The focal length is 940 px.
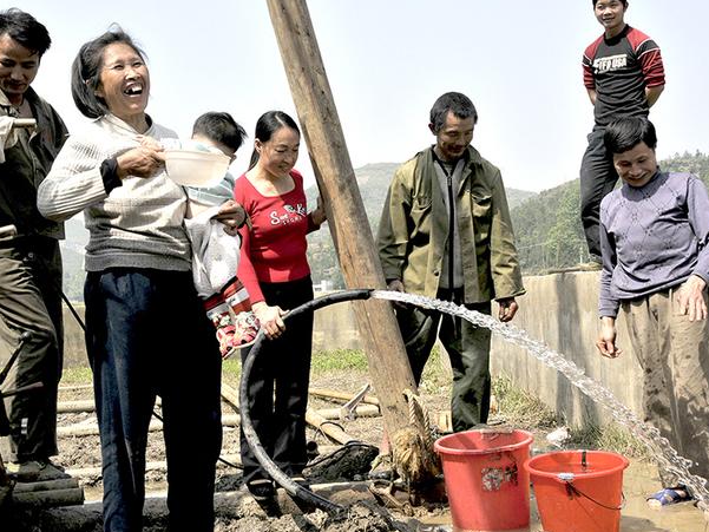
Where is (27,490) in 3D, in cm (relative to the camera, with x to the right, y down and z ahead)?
(-146, 100, 418)

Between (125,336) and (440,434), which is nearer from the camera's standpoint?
(125,336)

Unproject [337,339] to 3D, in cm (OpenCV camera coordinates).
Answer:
(-25, 109, 1399)

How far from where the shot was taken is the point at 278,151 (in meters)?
4.58

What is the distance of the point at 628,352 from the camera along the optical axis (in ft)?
18.7

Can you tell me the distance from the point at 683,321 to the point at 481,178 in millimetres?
1325

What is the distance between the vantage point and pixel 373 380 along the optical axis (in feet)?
15.7

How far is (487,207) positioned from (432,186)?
321 mm

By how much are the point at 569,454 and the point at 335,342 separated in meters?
10.0

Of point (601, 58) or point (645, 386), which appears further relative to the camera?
point (601, 58)

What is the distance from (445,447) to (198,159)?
186cm

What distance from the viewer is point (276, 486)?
4529mm

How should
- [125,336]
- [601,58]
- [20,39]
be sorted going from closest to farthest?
[125,336] < [20,39] < [601,58]

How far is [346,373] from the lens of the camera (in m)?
11.3

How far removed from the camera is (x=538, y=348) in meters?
4.07

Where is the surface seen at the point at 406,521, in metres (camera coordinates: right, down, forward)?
(0.23, 1.13, 4.15)

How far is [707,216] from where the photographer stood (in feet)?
14.1

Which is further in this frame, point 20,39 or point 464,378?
point 464,378

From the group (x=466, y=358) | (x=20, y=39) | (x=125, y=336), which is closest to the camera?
(x=125, y=336)

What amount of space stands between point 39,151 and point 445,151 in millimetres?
2042

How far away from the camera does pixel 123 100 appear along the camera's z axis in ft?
10.6

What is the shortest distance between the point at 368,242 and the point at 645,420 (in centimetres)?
163

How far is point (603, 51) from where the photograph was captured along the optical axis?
618cm
